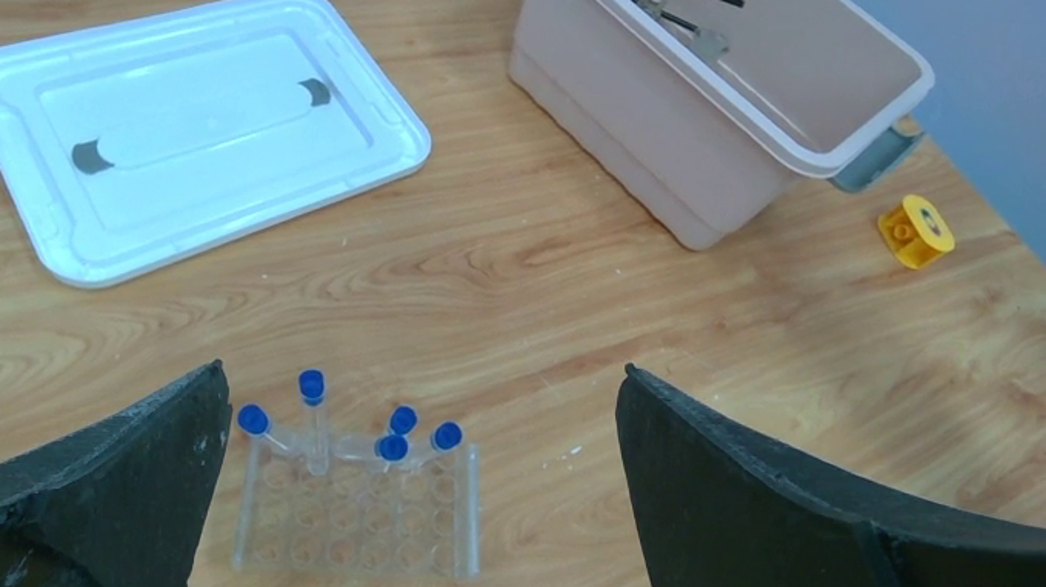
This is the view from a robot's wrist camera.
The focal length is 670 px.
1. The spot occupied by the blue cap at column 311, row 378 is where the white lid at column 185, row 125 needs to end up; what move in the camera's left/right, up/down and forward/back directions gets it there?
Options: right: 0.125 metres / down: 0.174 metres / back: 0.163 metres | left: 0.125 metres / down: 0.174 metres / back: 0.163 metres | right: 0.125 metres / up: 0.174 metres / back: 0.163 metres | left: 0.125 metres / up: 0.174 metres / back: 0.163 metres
right: 0.125 metres / down: 0.174 metres / back: 0.163 metres
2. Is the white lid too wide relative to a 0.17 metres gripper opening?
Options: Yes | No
Yes
